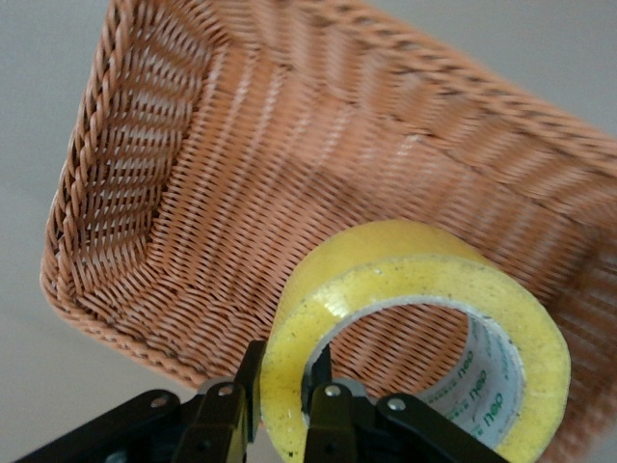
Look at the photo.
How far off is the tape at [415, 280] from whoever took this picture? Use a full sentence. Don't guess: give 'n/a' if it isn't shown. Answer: The scene depth at the tape at [415, 280] is 116 millimetres.
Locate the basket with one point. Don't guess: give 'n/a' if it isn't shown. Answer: [183, 183]
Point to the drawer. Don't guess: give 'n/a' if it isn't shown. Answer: n/a
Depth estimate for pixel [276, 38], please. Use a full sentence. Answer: The distance between the lens and pixel [276, 38] is 219 millimetres.
